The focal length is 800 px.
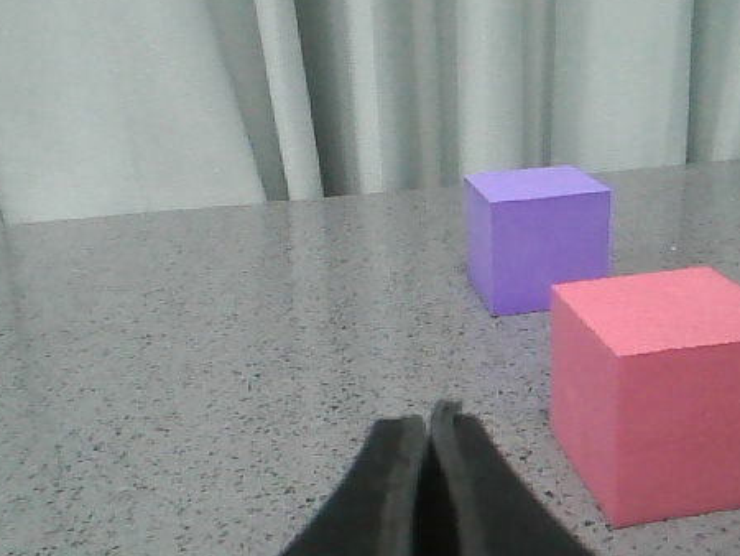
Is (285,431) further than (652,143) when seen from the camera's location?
No

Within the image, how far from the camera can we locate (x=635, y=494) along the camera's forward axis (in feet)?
0.782

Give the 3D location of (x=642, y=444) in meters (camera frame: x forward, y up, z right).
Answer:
(0.233, -0.049, 0.080)

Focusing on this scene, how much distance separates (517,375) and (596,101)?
0.387 meters

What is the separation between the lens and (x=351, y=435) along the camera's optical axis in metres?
0.307

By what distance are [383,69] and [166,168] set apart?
0.181 meters

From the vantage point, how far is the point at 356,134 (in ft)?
2.111

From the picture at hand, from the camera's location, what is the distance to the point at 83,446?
1.038 feet

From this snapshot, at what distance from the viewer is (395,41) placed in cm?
62.1

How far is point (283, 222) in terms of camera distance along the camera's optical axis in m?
0.582

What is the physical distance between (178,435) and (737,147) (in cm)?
54.5

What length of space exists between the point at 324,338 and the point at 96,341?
0.115 metres

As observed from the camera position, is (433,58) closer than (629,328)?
No

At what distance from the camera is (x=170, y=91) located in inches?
23.84

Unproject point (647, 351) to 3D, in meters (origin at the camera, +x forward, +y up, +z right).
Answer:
(0.224, -0.021, 0.078)

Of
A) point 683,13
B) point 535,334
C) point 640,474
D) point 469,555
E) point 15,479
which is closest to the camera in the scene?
point 469,555

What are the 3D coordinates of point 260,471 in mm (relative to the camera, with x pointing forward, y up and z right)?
(289, -68, -39)

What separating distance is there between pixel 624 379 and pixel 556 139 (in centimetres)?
47.8

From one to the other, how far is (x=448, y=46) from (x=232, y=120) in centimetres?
17.8

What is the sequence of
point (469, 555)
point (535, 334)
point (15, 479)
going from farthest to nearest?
1. point (535, 334)
2. point (15, 479)
3. point (469, 555)

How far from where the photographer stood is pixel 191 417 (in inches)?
13.02

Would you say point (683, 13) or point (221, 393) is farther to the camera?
point (683, 13)

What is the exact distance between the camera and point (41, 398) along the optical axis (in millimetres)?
358
